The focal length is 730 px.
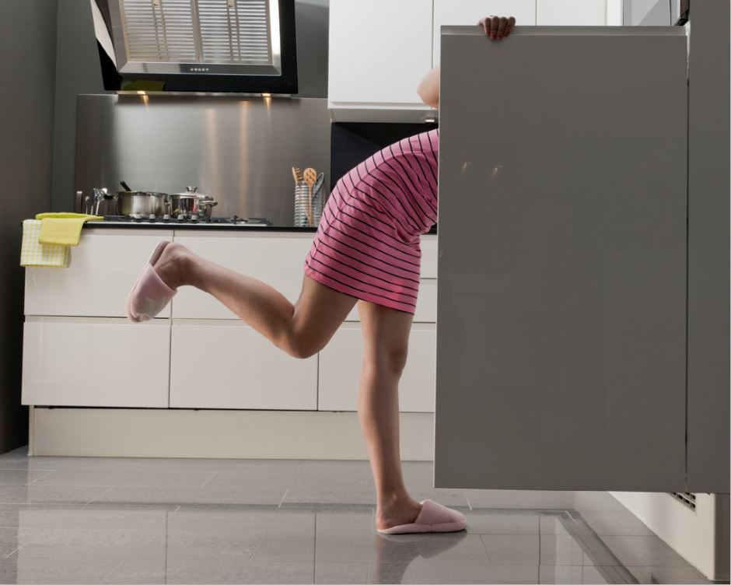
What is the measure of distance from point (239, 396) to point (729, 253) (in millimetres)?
1955

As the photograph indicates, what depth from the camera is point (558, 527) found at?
1.80 metres

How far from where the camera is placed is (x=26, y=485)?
226 cm

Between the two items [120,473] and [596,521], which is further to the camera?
[120,473]

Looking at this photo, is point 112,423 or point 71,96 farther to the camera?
point 71,96

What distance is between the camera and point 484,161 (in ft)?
4.05

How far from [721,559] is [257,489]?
1.32m

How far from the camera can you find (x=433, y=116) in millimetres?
3295

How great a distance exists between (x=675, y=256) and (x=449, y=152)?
1.38ft

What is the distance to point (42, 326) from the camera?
2801 millimetres

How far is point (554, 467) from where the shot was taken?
124 centimetres

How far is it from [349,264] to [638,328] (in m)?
0.62

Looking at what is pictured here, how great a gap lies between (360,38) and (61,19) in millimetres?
1526

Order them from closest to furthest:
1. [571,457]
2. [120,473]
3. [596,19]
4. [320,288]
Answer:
[571,457]
[320,288]
[120,473]
[596,19]

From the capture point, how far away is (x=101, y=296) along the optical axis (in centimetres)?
280

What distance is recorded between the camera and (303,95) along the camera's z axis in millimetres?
3584

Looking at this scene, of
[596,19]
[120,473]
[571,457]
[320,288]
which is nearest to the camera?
[571,457]

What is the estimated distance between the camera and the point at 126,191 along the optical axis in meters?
3.30

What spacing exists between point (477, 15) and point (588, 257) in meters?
2.22

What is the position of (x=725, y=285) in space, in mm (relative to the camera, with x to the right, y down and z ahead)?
(610, -11, 1239)

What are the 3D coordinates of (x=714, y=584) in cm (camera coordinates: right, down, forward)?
(66, 55, 138)

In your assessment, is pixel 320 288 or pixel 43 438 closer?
pixel 320 288

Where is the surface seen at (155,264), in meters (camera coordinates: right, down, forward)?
(-0.48, -0.06, 1.68)
